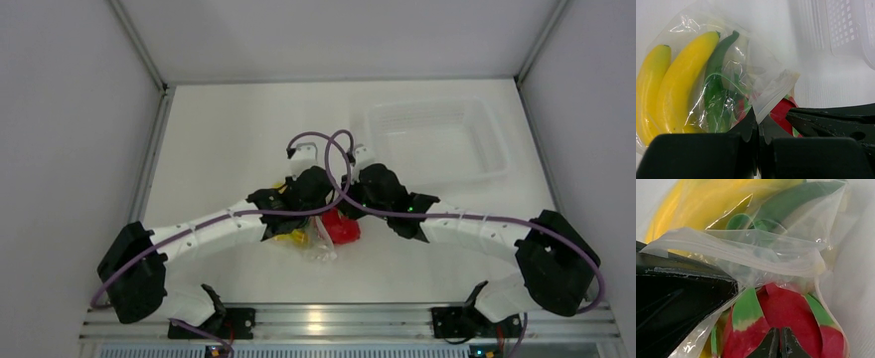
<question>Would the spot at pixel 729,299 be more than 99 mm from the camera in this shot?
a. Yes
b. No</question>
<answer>a. Yes</answer>
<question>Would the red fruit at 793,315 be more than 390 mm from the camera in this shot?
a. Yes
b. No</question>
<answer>b. No</answer>
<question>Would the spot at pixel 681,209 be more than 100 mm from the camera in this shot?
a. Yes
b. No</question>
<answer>a. Yes</answer>
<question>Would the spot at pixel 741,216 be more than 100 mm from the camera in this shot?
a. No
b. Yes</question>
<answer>b. Yes</answer>
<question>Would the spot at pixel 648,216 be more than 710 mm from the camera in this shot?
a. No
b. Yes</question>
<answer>a. No</answer>
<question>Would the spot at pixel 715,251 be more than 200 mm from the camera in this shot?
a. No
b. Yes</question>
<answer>a. No</answer>
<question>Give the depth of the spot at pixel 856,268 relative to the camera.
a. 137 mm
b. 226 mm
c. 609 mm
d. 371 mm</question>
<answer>b. 226 mm</answer>
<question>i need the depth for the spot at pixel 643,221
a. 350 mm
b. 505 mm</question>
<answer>a. 350 mm</answer>
